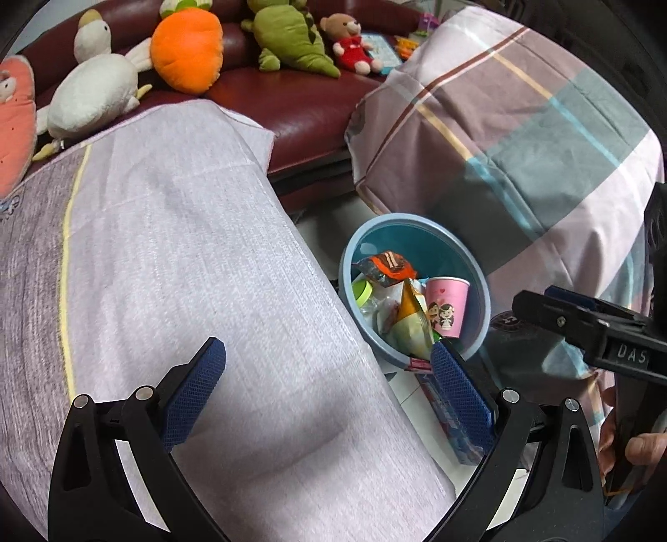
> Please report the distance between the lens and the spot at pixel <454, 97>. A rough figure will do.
30 centimeters.
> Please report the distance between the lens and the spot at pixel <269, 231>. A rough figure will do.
24 centimeters.
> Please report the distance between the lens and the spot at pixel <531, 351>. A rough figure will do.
31 centimeters.
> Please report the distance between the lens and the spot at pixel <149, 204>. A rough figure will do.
23 centimeters.
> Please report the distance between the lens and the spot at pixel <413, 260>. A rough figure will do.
44 centimeters.
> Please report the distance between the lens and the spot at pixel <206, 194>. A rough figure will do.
25 centimeters.
